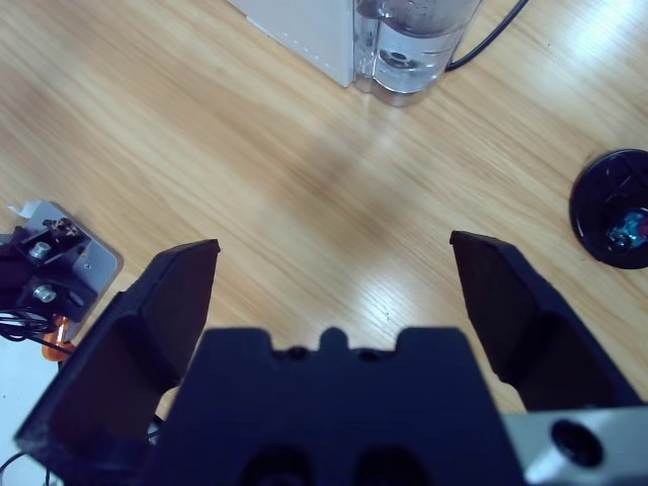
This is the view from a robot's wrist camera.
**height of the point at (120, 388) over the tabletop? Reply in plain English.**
The point at (120, 388) is 9 inches above the tabletop.

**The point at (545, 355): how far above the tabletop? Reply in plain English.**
Measured up from the tabletop, the point at (545, 355) is at 8 inches.

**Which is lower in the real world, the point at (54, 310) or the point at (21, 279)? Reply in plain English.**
Of the point at (54, 310) and the point at (21, 279), the point at (54, 310) is lower.

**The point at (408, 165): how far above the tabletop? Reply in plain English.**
The point at (408, 165) is 0 inches above the tabletop.

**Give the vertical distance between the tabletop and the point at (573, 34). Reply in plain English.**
Relative to the tabletop, the height of the point at (573, 34) is 0 inches.

